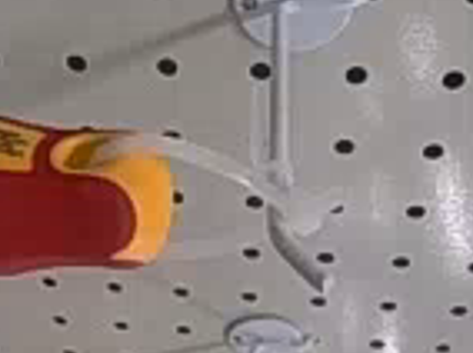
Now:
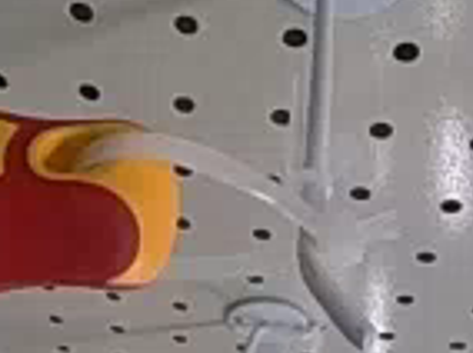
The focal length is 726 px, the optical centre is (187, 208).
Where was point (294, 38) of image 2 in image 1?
[260, 71]
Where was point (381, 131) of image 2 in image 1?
[345, 147]
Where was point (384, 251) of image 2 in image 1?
[362, 261]
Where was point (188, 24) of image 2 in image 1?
[169, 67]
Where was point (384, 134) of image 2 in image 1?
[348, 150]
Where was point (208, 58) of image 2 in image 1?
[188, 93]
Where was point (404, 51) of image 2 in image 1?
[354, 75]
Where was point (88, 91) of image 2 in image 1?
hidden
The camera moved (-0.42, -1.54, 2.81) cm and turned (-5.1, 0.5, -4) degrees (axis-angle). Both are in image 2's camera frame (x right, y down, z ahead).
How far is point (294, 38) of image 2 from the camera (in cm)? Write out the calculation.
Match in image 1: (260, 71)
Lens distortion: small
Corrected for the turn = (260, 71) rotated by (5.1, -0.5, 4) degrees = (267, 8)
Shift in y = 8 - 38 = -30 px
Pixels from centre = 8 - 208 = -200 px
Depth = (focal length × move down - pixels from centre × move ahead) / shift = (726 × (-1.54) - (-200) × 2.81) / (-30) = (-1118.04 - (-562)) / (-30) = -556.04 / (-30) = 18.5 cm
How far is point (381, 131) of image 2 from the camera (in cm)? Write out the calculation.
Match in image 1: (345, 147)
Lens distortion: small
Corrected for the turn = (345, 147) rotated by (5.1, -0.5, 4) degrees = (346, 93)
Shift in y = 93 - 131 = -38 px
Pixels from centre = 93 - 208 = -115 px
Depth = (focal length × move down - pixels from centre × move ahead) / shift = (726 × (-1.54) - (-115) × 2.81) / (-38) = (-1118.04 - (-323.15)) / (-38) = -794.89 / (-38) = 20.9 cm
